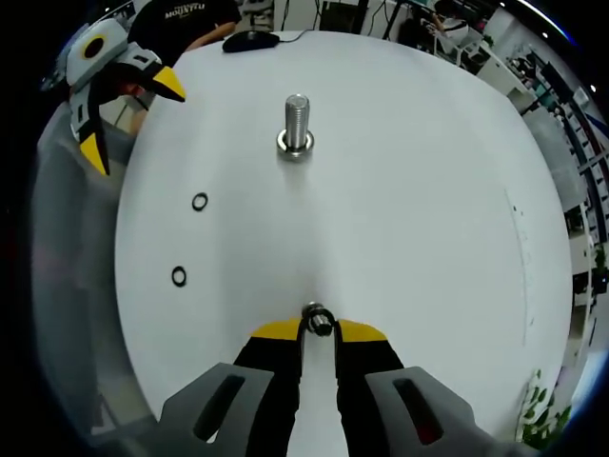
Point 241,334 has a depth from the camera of 14.8 centimeters.
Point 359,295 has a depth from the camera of 16.4 centimeters.
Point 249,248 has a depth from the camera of 16.6 centimeters.
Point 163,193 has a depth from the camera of 17.1 centimeters.
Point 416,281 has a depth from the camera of 17.1 centimeters.
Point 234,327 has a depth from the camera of 14.9 centimeters.
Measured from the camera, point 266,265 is 16.4 centimeters away.
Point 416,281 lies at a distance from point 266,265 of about 13.9 centimeters.
